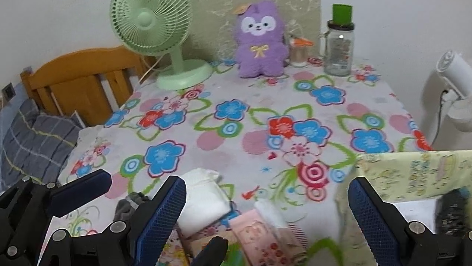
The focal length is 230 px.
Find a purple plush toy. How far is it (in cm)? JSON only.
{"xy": [259, 41], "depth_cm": 56.6}
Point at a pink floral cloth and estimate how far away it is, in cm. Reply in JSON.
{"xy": [267, 246], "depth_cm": 23.5}
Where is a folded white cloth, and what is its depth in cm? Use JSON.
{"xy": [203, 200], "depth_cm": 27.1}
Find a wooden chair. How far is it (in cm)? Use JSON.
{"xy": [82, 82], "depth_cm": 73.4}
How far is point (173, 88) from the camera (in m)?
0.582
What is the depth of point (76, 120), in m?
0.792
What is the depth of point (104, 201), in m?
0.290
